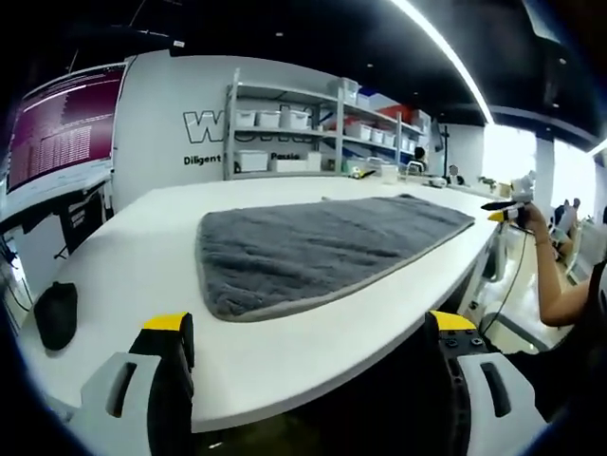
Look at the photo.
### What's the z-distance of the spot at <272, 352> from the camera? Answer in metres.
0.115 metres.

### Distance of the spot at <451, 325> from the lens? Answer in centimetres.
Roughly 7.9 centimetres.

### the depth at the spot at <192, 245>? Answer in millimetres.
I'd say 264 millimetres.

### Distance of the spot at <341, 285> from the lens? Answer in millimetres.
The spot at <341, 285> sits about 187 millimetres away.

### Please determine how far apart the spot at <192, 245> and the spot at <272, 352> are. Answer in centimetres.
About 21.8 centimetres.

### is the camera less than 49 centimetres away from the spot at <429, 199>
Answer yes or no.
No.

